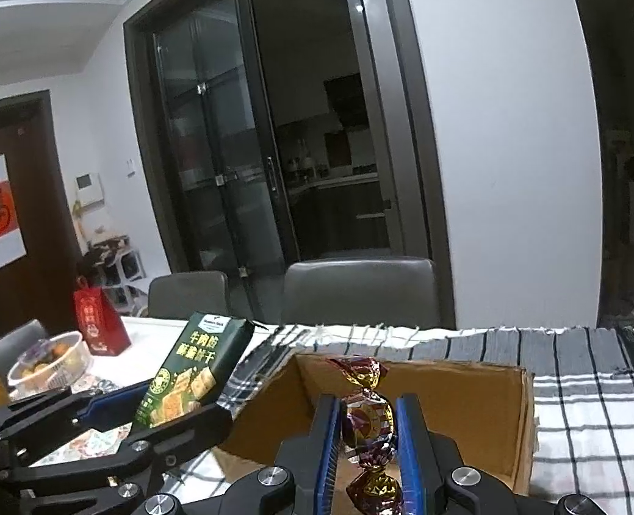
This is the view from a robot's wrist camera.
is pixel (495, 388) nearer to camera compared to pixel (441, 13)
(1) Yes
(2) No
(1)

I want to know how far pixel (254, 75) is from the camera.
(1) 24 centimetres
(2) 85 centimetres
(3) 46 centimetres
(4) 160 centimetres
(4)

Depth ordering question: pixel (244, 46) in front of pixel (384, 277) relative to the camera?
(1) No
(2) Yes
(1)

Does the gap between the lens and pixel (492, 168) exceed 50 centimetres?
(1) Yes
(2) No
(1)

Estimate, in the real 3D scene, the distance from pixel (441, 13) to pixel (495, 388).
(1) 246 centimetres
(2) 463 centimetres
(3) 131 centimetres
(3)

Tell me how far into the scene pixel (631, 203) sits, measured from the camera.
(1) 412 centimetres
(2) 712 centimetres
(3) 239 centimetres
(3)

